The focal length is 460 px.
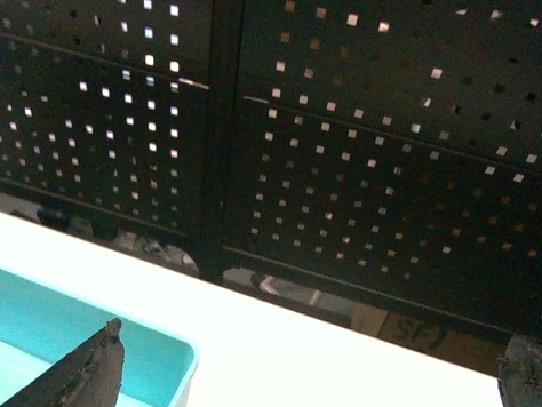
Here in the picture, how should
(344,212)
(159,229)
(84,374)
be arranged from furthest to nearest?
(159,229) → (344,212) → (84,374)

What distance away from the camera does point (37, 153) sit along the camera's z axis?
31.84 inches

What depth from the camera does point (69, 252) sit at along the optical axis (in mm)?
485

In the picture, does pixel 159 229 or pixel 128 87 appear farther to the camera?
pixel 159 229

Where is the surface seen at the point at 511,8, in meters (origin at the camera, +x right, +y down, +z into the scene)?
(0.253, -0.205, 0.496)

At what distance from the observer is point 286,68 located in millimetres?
596

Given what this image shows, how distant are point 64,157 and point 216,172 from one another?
282 millimetres

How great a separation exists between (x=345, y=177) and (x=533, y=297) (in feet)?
1.159

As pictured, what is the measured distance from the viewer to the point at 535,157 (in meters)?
0.578

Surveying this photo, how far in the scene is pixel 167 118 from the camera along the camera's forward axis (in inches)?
27.13

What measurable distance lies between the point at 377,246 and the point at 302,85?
0.917ft

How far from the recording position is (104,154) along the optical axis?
30.15 inches

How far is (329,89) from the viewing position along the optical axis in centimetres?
59.7

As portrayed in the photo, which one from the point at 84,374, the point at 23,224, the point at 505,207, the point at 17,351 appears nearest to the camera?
the point at 84,374

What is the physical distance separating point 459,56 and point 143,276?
1.408ft

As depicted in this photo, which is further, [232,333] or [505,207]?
[505,207]

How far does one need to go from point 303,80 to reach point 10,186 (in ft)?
2.033

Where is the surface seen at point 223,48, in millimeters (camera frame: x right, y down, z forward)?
(-61, -198, 602)

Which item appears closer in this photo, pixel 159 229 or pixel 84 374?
pixel 84 374

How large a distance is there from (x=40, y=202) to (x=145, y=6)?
46.4 centimetres

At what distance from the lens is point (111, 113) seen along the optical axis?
71.3 cm

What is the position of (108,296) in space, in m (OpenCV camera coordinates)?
(-0.159, 0.091, 0.441)

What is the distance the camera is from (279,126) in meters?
0.646
